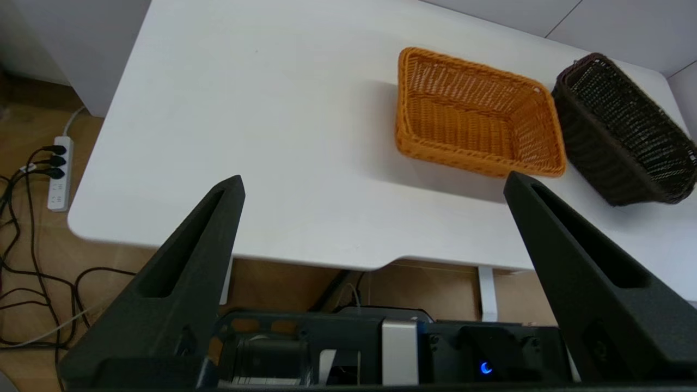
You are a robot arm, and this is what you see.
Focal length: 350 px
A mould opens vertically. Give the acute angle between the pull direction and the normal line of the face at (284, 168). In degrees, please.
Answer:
0
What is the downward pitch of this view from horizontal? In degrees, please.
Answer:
62
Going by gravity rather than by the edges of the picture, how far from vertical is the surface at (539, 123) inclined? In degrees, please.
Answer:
6
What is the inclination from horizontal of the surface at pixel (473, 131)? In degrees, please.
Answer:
2
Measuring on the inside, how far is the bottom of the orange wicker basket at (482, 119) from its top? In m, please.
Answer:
0.089
